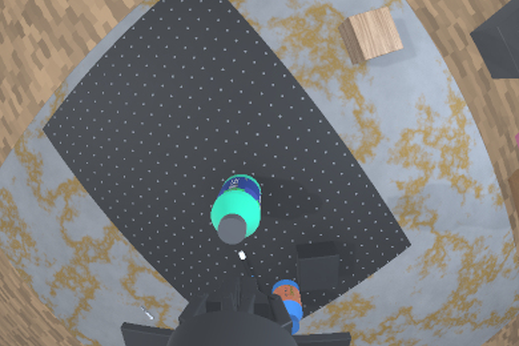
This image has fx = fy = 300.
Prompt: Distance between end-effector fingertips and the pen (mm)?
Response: 267 mm

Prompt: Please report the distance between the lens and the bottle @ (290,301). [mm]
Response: 398 mm

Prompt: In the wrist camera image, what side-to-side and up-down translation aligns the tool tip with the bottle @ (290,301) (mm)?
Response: right 60 mm / down 152 mm

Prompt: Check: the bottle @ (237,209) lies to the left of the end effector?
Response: yes

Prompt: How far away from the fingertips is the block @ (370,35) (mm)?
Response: 313 mm

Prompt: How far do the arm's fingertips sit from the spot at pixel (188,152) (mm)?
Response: 265 mm

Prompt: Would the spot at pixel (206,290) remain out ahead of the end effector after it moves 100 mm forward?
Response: yes

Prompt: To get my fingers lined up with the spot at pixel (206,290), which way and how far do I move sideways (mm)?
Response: left 73 mm

